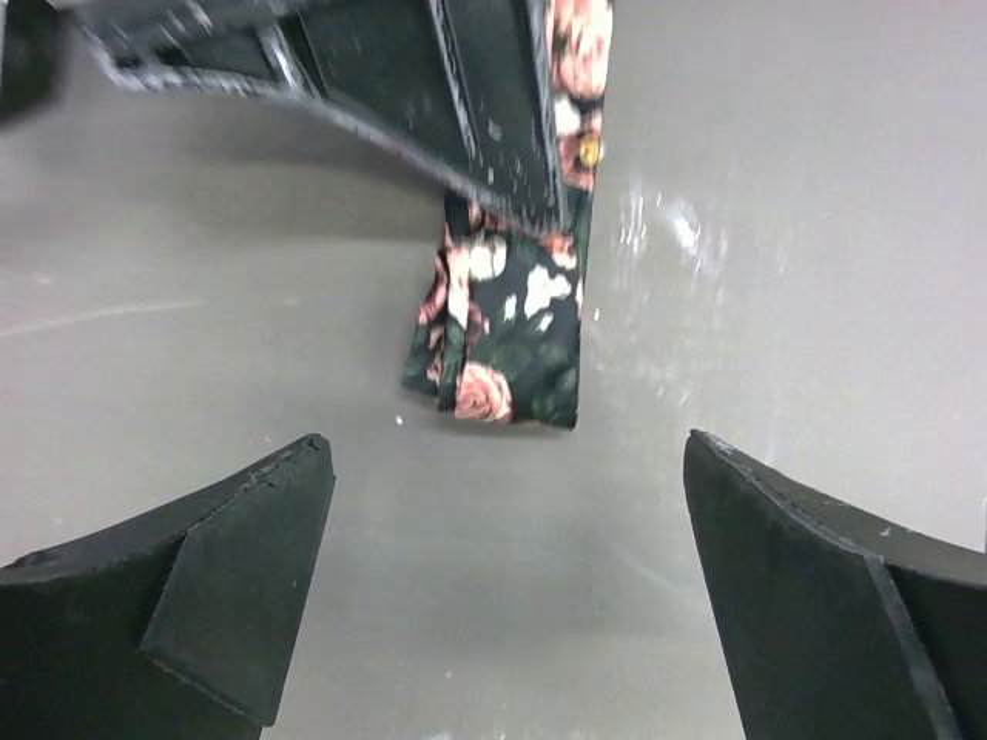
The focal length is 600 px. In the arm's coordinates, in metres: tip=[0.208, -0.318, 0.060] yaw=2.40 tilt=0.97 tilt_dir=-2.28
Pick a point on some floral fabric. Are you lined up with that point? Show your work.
Floral fabric: pixel (495, 346)
Spot straight below the gripper: (513, 444)
Offset right in the picture: about -0.004 m
Offset up in the picture: about 0.029 m
Picture right, in the arm's axes = (cos(yaw), sin(yaw)) = (cos(2.40), sin(2.40)) = (-0.737, 0.675)
Picture up, in the arm's axes = (-sin(yaw), cos(yaw)) = (-0.675, -0.737)
Move = offset right * picture right + offset up * picture up = -0.004 * (-0.737, 0.675) + 0.029 * (-0.675, -0.737) = (-0.017, -0.024) m
New position = tip + move = (0.208, -0.318) + (-0.017, -0.024) = (0.191, -0.342) m
Length of the move = sqrt((-0.017)^2 + (-0.024)^2) = 0.029 m
Lined up (within 0.02 m)? 0.029 >= 0.02, so no
